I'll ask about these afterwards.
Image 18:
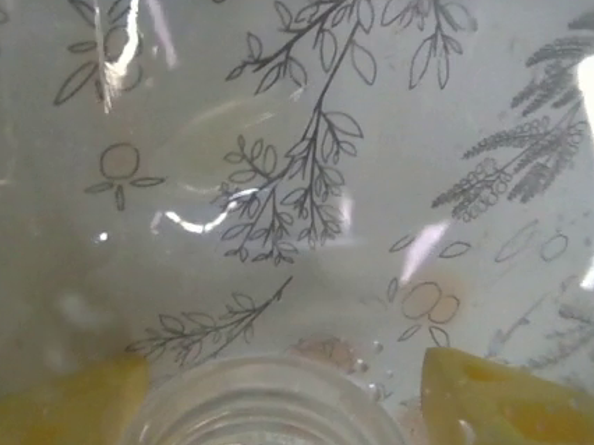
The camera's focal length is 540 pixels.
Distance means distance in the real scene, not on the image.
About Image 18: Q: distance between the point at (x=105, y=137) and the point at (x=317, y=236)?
3.9 centimeters.
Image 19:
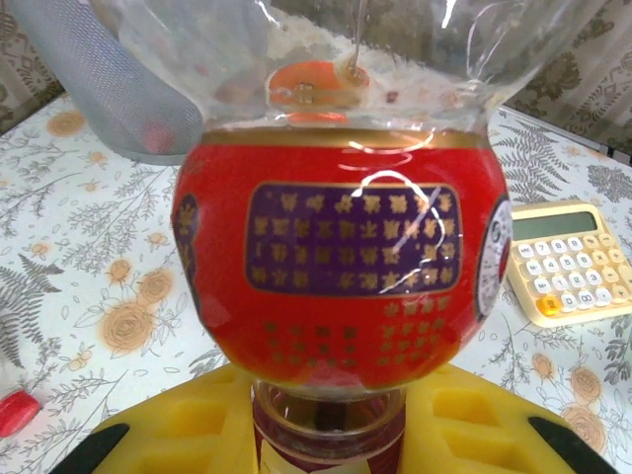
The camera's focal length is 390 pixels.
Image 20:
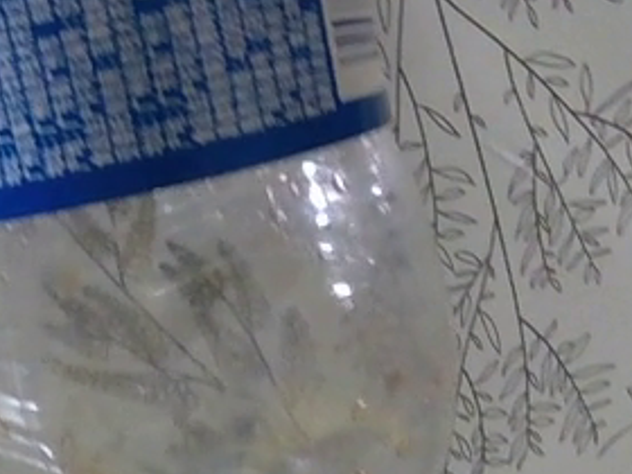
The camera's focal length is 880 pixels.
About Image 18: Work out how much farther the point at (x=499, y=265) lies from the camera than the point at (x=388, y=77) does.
2.8 centimeters.
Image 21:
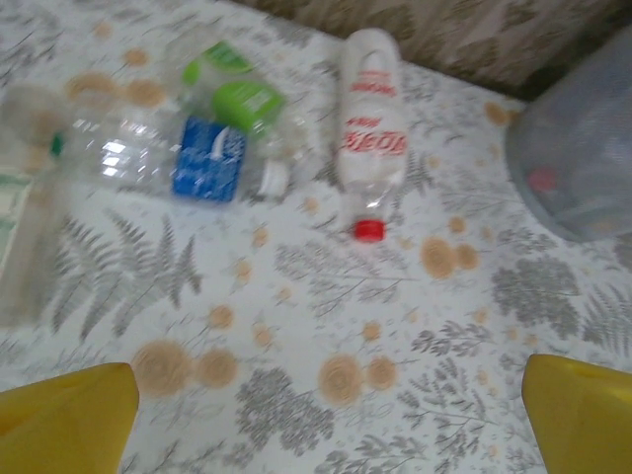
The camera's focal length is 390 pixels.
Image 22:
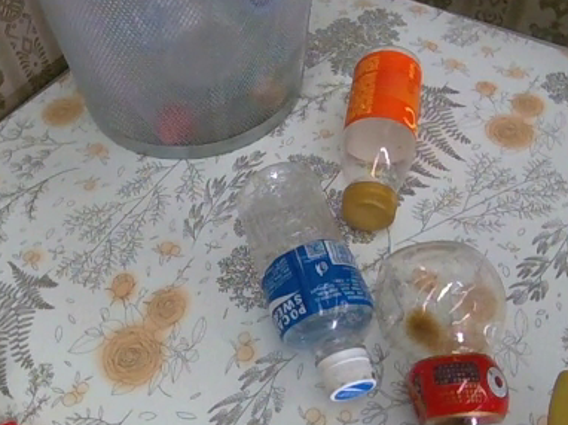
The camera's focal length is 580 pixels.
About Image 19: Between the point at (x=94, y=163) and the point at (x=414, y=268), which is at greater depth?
The point at (x=94, y=163).
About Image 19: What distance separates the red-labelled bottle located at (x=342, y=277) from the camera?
5.2 centimeters.
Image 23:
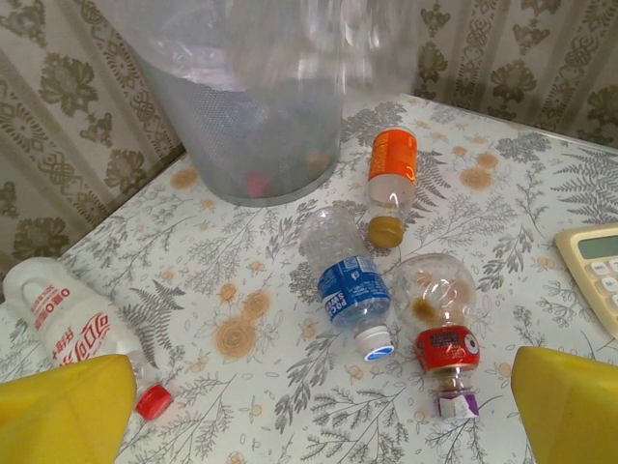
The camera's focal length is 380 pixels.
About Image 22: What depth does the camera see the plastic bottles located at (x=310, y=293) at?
35.2 centimeters.
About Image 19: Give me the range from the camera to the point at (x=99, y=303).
34.3 centimeters.
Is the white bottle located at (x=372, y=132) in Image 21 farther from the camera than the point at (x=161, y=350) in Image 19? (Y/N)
Y.
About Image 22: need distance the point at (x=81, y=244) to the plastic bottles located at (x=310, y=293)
20.1 centimeters.
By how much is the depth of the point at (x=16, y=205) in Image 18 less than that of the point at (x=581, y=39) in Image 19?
40.5 centimeters.
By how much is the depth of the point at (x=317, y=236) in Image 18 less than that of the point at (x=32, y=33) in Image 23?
29.3 centimeters.
